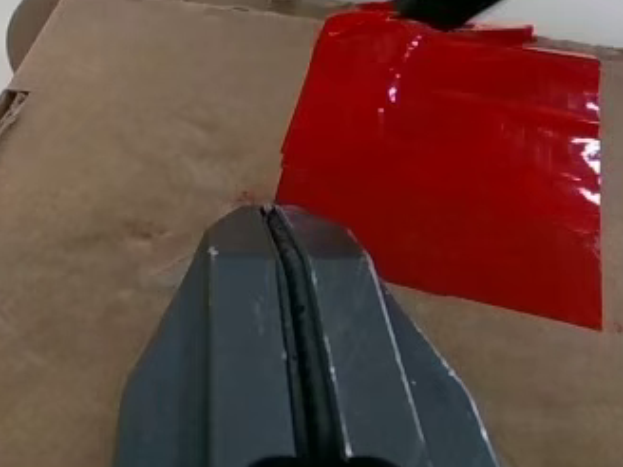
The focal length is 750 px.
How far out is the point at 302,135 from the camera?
0.392ft

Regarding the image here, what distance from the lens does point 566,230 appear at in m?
0.11

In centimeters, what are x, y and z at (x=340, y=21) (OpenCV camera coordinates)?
(0.5, -3.7, 13.1)

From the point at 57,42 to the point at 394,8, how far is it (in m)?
0.07

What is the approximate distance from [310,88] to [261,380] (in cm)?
7.3

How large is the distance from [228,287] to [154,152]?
0.06 m

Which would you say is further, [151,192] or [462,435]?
[151,192]

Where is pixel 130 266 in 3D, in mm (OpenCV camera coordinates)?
(-26, 5, 107)

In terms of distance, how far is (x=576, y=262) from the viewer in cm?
10.9

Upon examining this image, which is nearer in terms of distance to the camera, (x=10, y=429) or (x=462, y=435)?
(x=462, y=435)

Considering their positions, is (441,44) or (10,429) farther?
(441,44)

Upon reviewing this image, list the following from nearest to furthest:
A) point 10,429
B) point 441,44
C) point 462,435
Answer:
point 462,435, point 10,429, point 441,44

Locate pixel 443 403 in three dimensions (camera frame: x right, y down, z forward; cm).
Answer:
(1.1, 1.4, 6.5)

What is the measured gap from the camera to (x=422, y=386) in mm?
65

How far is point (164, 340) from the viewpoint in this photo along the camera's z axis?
67 mm

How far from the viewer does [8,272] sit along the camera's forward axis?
0.347ft

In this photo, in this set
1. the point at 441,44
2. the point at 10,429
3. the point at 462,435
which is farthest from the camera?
the point at 441,44

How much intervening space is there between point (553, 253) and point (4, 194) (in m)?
0.08

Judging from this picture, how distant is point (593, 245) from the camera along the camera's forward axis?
11.0 cm

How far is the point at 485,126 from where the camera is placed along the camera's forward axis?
0.397ft

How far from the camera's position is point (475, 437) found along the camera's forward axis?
0.06m

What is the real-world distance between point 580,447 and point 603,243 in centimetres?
3.0

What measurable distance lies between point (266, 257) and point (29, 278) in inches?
1.90
